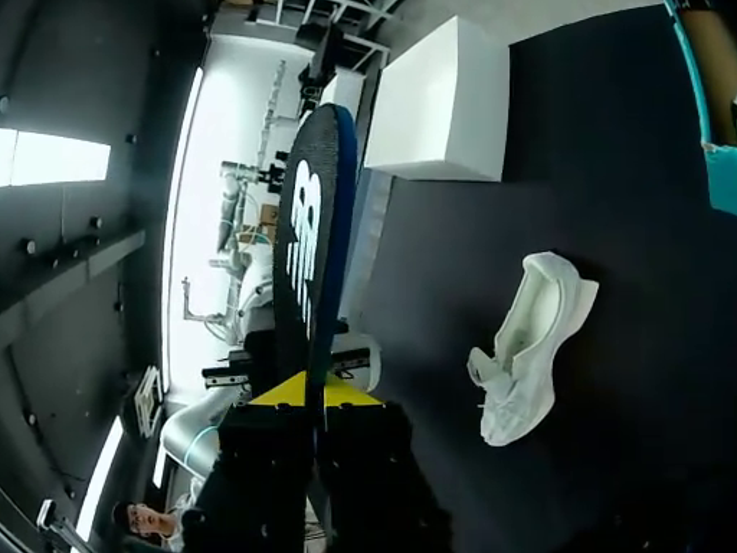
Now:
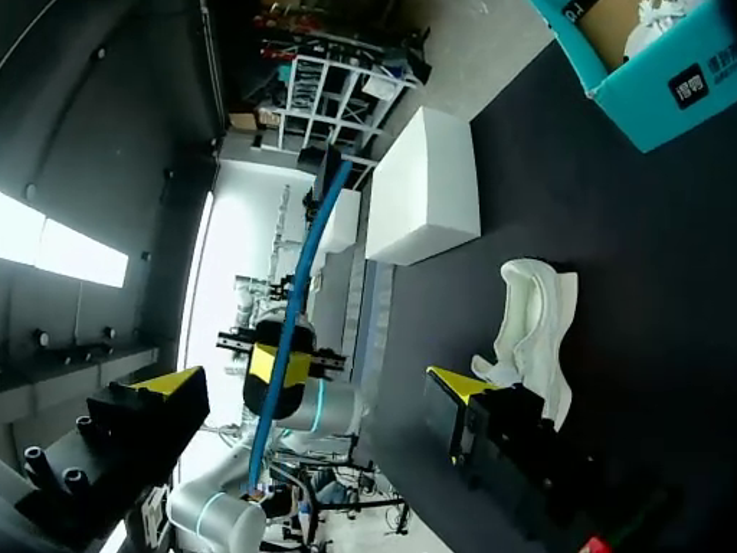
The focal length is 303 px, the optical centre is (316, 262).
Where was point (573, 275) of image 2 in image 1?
[595, 285]
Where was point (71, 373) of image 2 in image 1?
[60, 275]
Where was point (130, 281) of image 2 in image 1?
[113, 169]
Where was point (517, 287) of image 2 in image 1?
[533, 280]
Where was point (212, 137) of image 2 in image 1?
[203, 13]
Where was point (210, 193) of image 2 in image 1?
[200, 70]
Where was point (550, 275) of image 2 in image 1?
[573, 282]
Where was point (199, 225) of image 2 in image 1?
[186, 103]
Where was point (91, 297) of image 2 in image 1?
[74, 193]
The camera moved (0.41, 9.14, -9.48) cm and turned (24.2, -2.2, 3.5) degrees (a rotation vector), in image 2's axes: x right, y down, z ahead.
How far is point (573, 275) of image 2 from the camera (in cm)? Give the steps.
In image 1: (595, 285)
Lens distortion: too large to triangulate
Depth ≈ 31.5 cm
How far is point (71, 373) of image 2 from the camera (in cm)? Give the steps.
In image 1: (60, 275)
Lens distortion: too large to triangulate
Depth ≈ 200.1 cm
